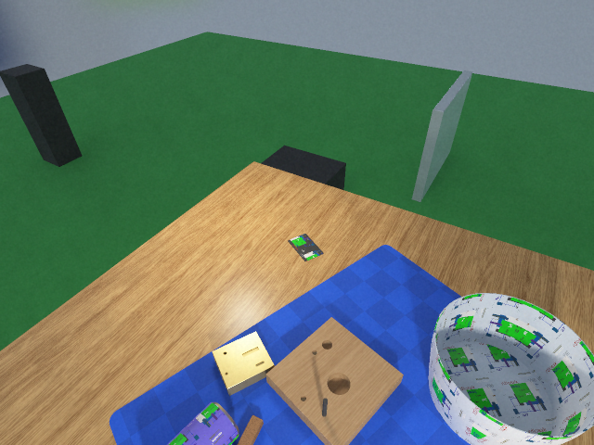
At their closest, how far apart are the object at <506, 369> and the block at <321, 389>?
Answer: Approx. 42mm
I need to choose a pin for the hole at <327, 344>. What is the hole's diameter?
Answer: Approx. 19mm
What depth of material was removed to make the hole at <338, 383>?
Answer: Approx. 18mm
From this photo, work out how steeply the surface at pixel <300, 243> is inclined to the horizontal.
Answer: Approx. 0°
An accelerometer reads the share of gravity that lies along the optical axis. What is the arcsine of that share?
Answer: Approx. 40°
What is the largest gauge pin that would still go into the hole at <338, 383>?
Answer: Approx. 39mm
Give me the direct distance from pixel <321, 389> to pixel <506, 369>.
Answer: Approx. 336mm
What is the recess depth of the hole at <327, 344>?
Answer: Approx. 11mm
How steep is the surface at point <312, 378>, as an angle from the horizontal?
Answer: Approx. 0°
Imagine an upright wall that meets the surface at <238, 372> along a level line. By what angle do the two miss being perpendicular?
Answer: Approx. 0°
